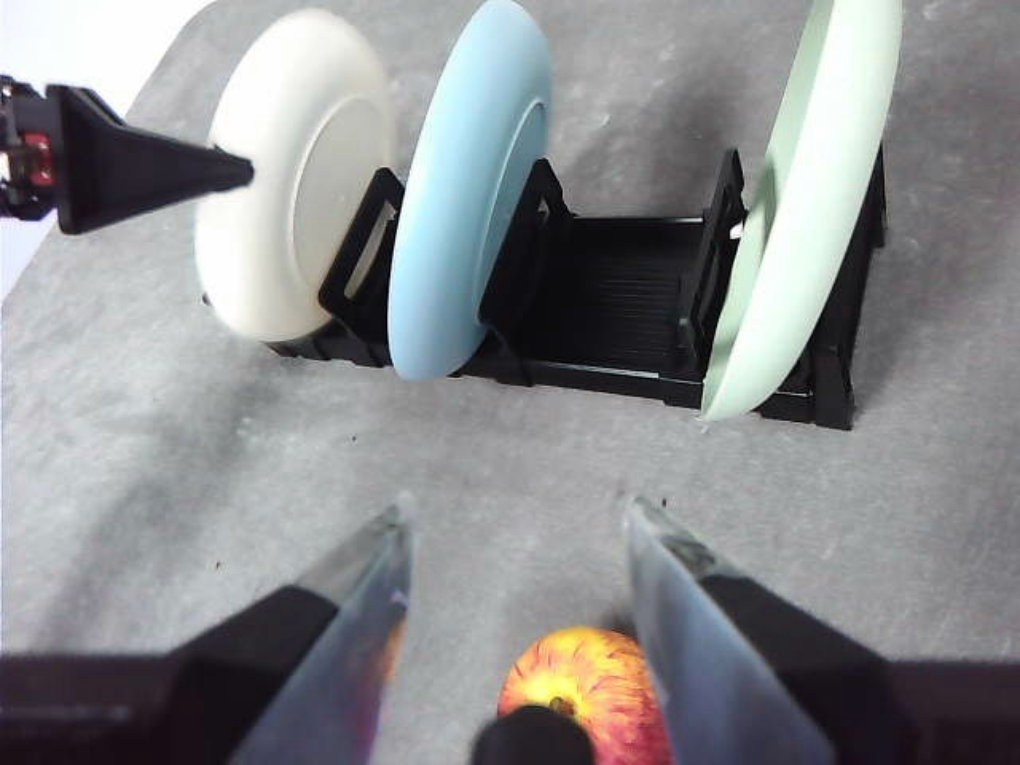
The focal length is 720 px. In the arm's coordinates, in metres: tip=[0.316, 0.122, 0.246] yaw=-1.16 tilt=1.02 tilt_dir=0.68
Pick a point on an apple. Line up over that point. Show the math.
Apple: pixel (584, 684)
Spot straight below the gripper: (723, 720)
Offset right in the image ~ -0.042 m
Offset up in the image ~ 0.005 m
Image right, in the arm's axes = (cos(yaw), sin(yaw)) = (cos(-1.16), sin(-1.16)) = (0.399, -0.917)
Image up, in the arm's axes = (-sin(yaw), cos(yaw)) = (0.917, 0.399)
Move = offset right * image right + offset up * image up = -0.042 * (0.399, -0.917) + 0.005 * (0.917, 0.399) = (-0.012, 0.041) m
Target = tip + move = (0.316, 0.122) + (-0.012, 0.041) = (0.304, 0.163) m
Length of the move = sqrt((-0.012)**2 + 0.041**2) = 0.043 m
Lined up before moving (within 0.02 m)? 0.043 >= 0.02, so no
